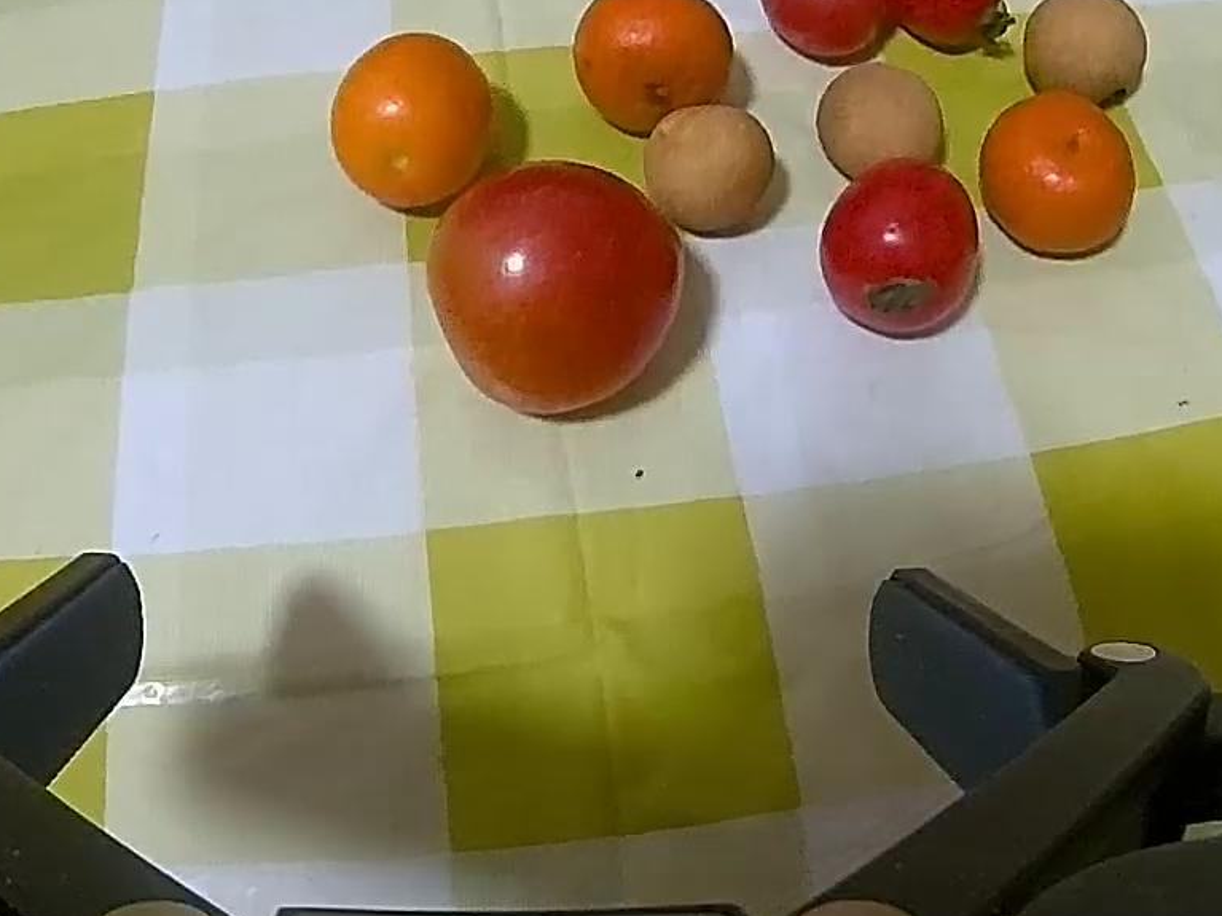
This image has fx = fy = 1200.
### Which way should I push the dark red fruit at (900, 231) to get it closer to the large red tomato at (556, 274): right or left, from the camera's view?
left

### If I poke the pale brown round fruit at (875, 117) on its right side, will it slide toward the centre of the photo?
yes

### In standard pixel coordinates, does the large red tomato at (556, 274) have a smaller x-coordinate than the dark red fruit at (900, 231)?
yes

